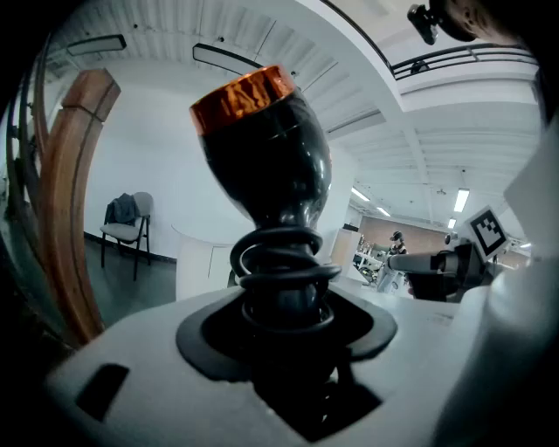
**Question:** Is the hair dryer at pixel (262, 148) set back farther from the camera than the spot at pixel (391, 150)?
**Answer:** No

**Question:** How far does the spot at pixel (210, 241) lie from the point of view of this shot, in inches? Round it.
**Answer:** 24 inches

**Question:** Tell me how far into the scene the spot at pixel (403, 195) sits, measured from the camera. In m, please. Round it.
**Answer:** 3.13 meters

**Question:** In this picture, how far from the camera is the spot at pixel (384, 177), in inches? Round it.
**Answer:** 106 inches

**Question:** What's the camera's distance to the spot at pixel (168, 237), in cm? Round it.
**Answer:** 128 centimeters

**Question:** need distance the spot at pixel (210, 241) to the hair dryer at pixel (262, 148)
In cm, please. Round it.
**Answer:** 66 centimeters

